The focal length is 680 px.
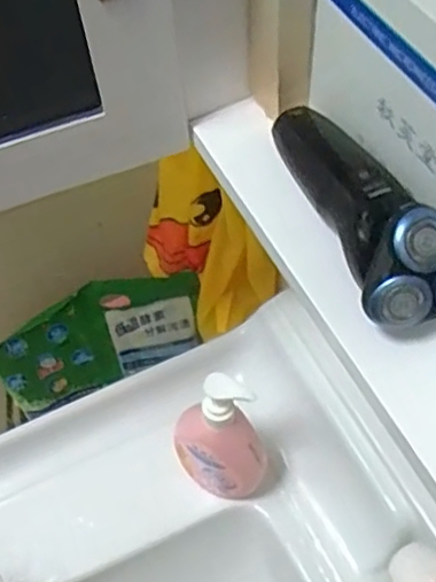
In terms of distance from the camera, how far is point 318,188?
360mm

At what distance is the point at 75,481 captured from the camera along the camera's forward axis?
2.217 feet

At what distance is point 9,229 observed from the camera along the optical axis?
0.885 m

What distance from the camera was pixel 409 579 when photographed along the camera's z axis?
0.517 meters

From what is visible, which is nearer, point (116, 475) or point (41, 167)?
point (41, 167)

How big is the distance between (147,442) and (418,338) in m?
0.406

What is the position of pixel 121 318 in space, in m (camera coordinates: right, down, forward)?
(-0.113, 0.032, 0.788)

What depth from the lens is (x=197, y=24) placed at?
1.272 ft

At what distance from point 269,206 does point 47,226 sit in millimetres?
554

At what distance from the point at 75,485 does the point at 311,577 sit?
0.245 m

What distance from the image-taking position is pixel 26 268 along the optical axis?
0.940 m

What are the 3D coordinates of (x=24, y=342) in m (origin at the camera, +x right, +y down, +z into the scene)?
(-0.222, 0.059, 0.771)

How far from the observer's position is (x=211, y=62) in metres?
0.411

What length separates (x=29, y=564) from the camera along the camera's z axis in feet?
2.099

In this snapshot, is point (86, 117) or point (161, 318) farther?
point (161, 318)

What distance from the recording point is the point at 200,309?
2.475ft

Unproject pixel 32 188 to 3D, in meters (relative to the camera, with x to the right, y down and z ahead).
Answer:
(-0.116, -0.064, 0.424)

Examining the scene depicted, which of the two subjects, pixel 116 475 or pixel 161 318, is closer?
pixel 116 475

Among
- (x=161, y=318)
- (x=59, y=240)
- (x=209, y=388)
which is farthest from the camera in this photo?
(x=59, y=240)

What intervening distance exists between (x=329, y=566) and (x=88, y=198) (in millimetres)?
534

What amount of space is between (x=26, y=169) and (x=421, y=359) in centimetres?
25.1

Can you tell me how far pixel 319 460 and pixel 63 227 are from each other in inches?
18.28

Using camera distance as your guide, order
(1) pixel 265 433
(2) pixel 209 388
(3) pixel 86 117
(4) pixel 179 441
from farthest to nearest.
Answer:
(1) pixel 265 433 > (4) pixel 179 441 > (2) pixel 209 388 > (3) pixel 86 117
